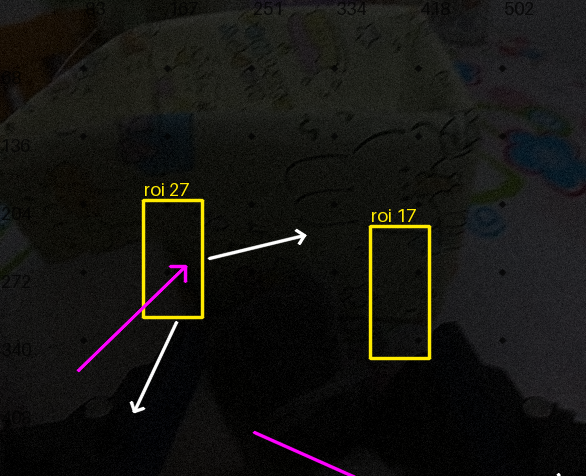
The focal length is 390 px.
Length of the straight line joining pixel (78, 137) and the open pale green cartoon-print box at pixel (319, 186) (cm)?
8.0 cm

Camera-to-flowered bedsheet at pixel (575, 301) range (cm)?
15.4 cm

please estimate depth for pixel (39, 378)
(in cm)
10.6 cm

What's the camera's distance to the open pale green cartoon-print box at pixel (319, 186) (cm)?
11.2 cm

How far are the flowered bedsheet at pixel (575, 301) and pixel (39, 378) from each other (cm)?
22.8 cm

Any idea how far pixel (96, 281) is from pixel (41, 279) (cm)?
2.6 cm

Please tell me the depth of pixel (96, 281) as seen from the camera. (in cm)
12.6 cm

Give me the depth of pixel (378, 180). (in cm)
10.7 cm

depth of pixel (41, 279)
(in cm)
12.7 cm

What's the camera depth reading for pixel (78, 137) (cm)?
11.1 cm

